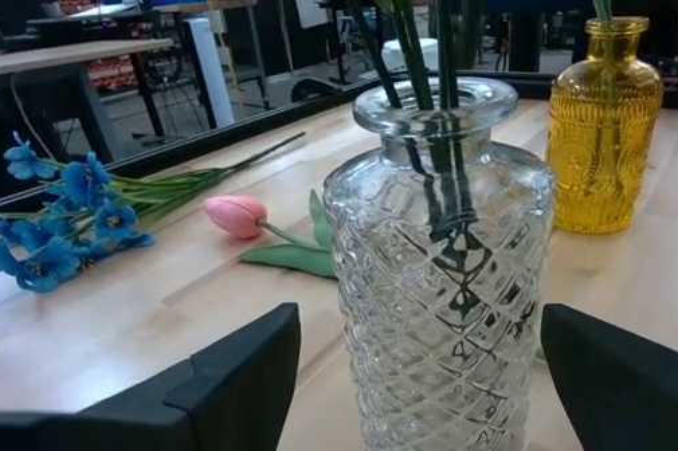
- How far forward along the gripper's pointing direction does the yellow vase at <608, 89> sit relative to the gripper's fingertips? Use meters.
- Approximately 0.173 meters.
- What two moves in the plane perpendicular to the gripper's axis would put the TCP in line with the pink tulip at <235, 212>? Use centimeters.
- Left 11.8 centimeters; down 2.9 centimeters.
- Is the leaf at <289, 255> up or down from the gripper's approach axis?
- Down.
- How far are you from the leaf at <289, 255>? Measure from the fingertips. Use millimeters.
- Approximately 193 millimeters.
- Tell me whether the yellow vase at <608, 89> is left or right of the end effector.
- Right.
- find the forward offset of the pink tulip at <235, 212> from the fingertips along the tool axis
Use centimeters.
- Approximately 20.7 centimeters.
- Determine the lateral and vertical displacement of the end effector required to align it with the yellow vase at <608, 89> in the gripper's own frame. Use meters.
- Right 0.121 meters; up 0.055 meters.
